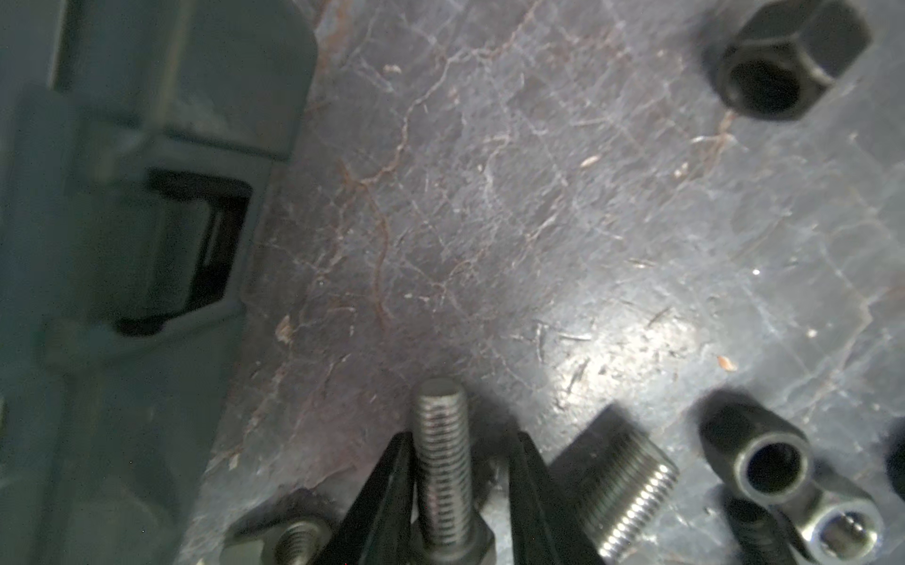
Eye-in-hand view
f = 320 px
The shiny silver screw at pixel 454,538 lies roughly 1.8 centimeters from the fingertips.
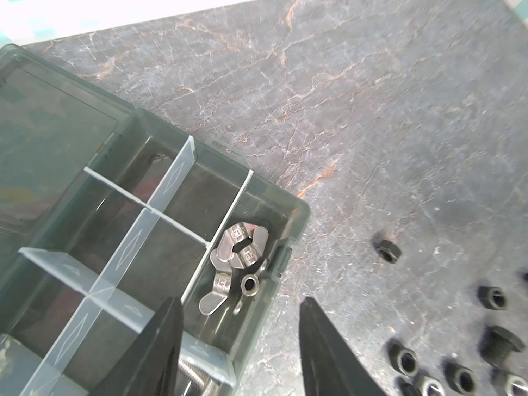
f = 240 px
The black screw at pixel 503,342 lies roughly 30.9 centimeters from the fingertips.
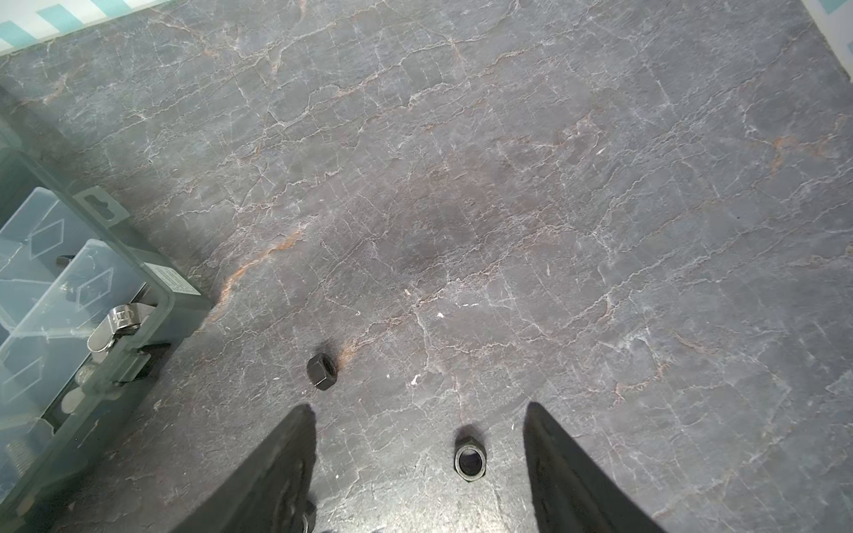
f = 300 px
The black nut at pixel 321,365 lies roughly 13.1 centimeters from the fingertips.
